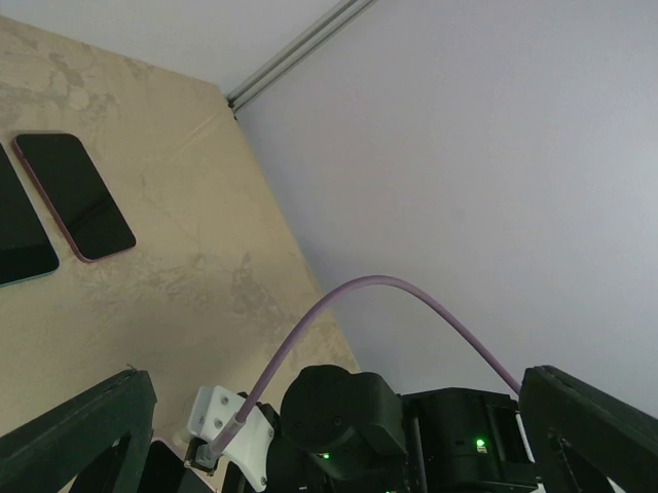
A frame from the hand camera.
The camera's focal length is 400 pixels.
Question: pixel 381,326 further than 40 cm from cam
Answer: Yes

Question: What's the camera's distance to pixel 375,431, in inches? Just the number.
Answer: 9.6

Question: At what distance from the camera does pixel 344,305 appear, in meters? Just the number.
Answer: 0.835

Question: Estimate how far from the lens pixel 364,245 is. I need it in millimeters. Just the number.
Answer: 800

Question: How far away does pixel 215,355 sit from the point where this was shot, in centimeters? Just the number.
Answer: 49.7

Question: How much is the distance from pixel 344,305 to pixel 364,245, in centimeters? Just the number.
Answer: 13.3

